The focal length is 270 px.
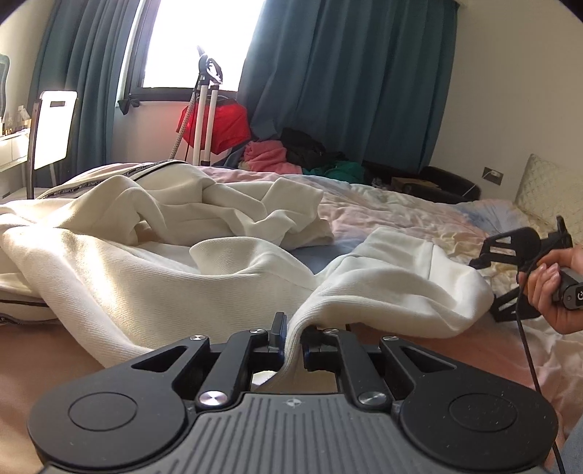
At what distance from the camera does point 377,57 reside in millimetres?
1488

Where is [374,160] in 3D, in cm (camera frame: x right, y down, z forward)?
(60.7, -70.3, 190.4)

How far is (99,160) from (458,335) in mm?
1912

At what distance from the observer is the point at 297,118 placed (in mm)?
1638

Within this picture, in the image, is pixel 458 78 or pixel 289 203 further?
pixel 458 78

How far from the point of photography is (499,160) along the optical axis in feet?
4.460

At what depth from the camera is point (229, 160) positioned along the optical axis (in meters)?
1.474

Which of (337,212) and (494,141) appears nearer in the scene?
(337,212)

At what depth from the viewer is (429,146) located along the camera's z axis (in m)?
1.936

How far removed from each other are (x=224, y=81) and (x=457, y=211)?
1556 millimetres

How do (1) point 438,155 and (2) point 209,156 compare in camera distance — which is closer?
(2) point 209,156

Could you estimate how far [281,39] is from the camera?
4.309 feet

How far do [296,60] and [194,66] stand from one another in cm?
67.4

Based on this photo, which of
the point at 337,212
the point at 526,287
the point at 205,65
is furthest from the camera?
the point at 205,65

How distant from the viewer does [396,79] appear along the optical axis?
161.1 centimetres

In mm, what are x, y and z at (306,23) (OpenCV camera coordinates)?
(86, -1496, 1291)

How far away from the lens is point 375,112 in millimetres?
1676

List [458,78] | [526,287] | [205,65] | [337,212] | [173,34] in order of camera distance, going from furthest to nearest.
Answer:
[458,78] > [173,34] > [205,65] > [337,212] > [526,287]

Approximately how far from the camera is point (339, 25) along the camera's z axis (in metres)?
1.334

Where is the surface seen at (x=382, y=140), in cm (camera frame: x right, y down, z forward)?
(66.1, -84.7, 184.0)

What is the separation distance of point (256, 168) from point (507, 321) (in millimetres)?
1316

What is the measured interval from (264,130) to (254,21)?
82.9 centimetres

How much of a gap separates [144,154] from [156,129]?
0.588 feet
